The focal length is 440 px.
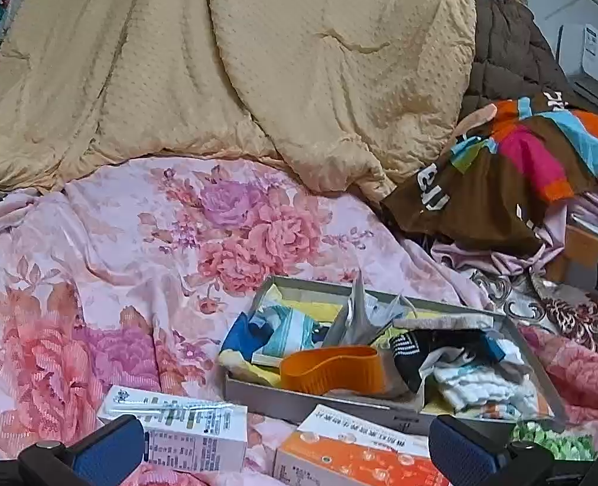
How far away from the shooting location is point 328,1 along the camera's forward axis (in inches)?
44.26

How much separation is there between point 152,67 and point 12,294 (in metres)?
0.707

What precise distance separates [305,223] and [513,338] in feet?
1.409

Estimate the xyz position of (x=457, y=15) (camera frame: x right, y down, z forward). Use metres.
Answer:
(0.370, -0.553, 0.908)

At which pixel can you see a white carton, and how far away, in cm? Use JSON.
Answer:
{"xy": [186, 428], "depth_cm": 28.7}

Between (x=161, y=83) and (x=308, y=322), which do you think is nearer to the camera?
(x=308, y=322)

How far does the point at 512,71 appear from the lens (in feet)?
3.030

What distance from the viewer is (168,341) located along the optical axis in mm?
434

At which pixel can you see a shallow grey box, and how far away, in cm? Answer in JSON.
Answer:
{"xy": [269, 399], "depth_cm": 37.2}

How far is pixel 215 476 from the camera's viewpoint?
0.276 m

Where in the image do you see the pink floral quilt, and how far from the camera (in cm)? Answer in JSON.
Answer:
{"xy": [45, 288], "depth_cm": 37.5}

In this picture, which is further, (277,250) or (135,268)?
(277,250)

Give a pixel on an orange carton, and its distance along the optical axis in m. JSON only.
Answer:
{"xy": [364, 466], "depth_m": 0.281}

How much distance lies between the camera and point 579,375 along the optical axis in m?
0.440

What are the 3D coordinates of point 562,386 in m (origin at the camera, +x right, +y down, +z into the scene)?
(0.333, 0.166, 0.462)

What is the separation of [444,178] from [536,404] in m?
0.566

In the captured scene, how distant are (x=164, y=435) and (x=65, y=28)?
3.609ft

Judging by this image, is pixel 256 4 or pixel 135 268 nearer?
pixel 135 268

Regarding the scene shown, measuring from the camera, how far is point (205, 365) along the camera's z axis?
0.429m

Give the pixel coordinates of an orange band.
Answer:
(331,372)

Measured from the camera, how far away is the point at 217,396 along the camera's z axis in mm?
389

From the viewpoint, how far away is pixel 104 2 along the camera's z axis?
3.162 ft
